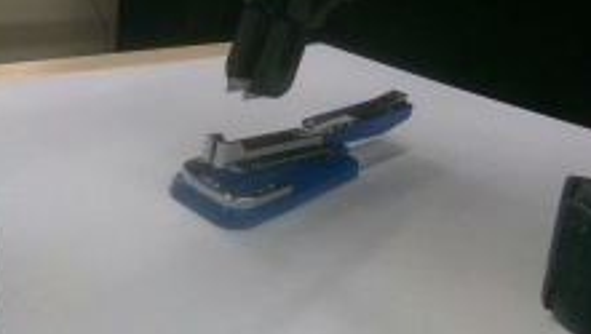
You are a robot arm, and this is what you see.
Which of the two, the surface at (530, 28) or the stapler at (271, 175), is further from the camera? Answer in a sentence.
Of the surface at (530, 28) and the stapler at (271, 175), the one with the larger depth is the surface at (530, 28).
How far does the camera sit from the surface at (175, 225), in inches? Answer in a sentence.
In this image, the depth of the surface at (175, 225) is roughly 11.6 inches.
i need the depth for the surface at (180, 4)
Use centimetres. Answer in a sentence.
The depth of the surface at (180, 4) is 143.1 centimetres.
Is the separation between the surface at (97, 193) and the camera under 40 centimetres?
yes
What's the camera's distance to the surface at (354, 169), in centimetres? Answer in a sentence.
The distance between the lens and the surface at (354, 169) is 39.4 centimetres.
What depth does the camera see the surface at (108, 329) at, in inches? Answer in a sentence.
The depth of the surface at (108, 329) is 8.5 inches.
